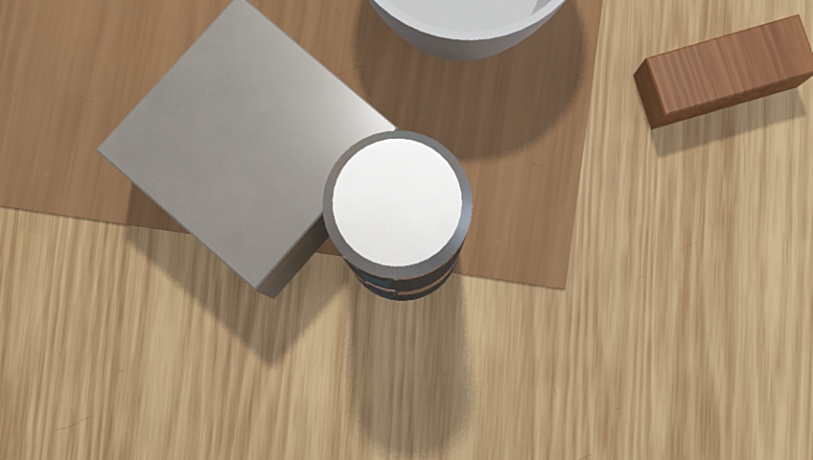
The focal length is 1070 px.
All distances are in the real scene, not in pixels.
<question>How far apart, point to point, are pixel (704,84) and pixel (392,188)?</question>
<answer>18.6 cm.</answer>
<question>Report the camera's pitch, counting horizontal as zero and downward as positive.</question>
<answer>83°.</answer>
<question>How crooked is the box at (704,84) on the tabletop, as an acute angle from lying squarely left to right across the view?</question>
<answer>16°.</answer>
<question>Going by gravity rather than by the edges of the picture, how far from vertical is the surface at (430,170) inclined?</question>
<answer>90°.</answer>
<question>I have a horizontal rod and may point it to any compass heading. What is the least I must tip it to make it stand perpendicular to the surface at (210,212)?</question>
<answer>90°.</answer>
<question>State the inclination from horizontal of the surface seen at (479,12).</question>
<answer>0°.</answer>
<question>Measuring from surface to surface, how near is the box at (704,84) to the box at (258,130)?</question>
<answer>11.9 cm.</answer>
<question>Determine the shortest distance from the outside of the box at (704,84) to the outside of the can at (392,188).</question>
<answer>10.5 cm.</answer>
